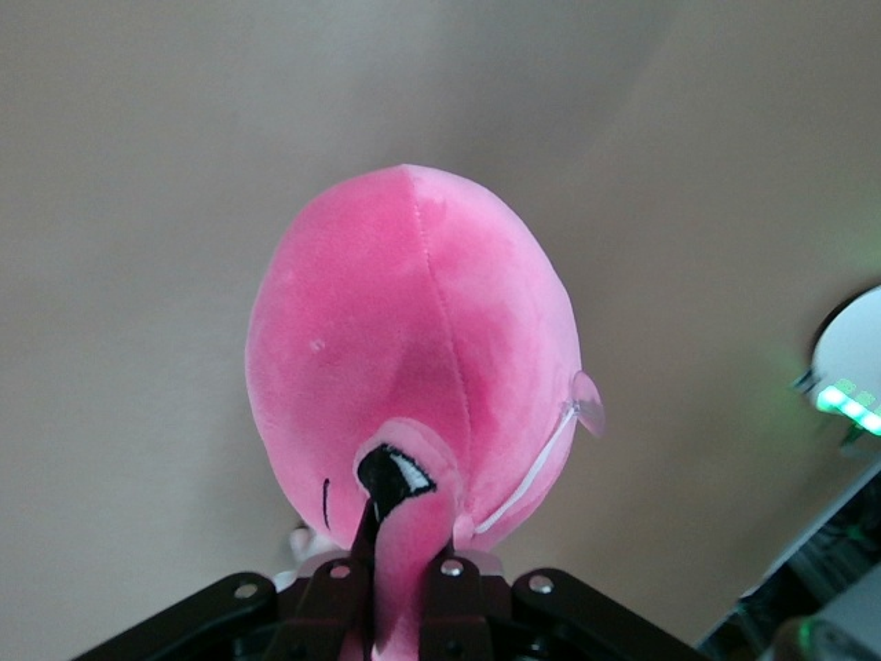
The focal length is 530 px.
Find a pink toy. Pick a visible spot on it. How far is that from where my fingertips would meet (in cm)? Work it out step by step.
Where the fingertips would meet: at (408, 526), depth ≈ 16.4 cm
Pink toy: at (417, 379), depth ≈ 15.1 cm
Forward = object depth − fingertip depth = 15.1 − 16.4 = -1.3 cm
Right of the fingertips ≈ 0.3 cm
Down from the fingertips ≈ -4.7 cm
Straight-line distance = √(forward² + right² + down²) = √((-1.3)² + 0.3² + (-4.7)²) = 4.9 cm
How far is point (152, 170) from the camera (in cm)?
45.4
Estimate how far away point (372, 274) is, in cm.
15.8
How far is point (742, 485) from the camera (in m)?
0.710
